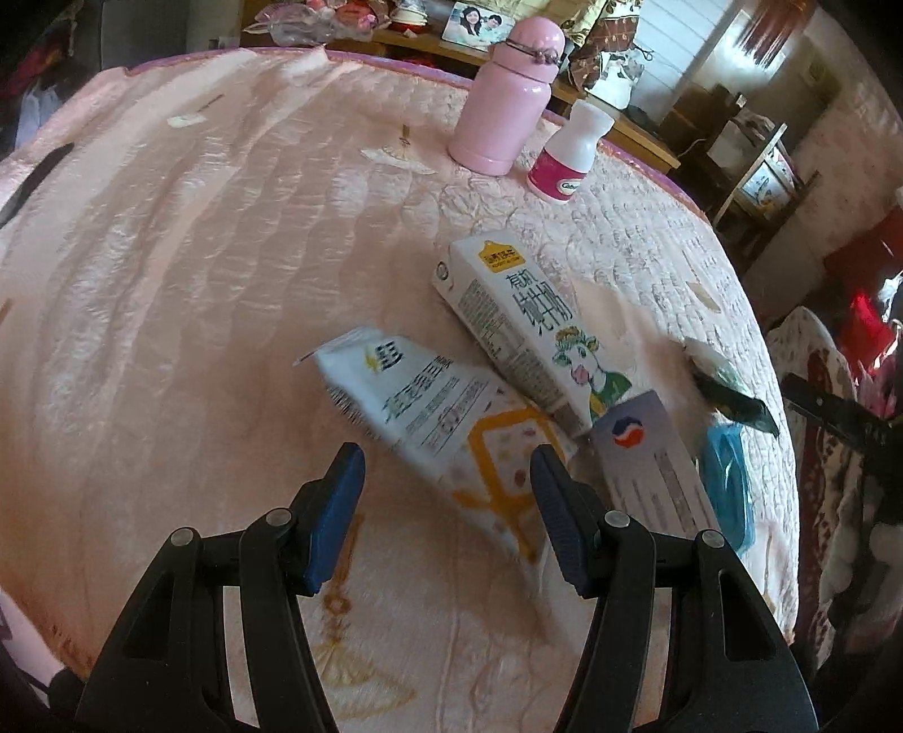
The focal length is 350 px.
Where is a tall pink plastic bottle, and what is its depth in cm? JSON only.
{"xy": [509, 95], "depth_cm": 21.8}
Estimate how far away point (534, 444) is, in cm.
14.6
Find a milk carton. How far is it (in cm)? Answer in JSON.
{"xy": [534, 337], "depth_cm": 16.1}
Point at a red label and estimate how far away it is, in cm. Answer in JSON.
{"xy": [550, 176], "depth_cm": 28.1}
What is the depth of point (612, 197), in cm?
37.1
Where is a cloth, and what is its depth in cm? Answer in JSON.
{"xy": [170, 270], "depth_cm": 15.6}
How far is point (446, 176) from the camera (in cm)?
27.1
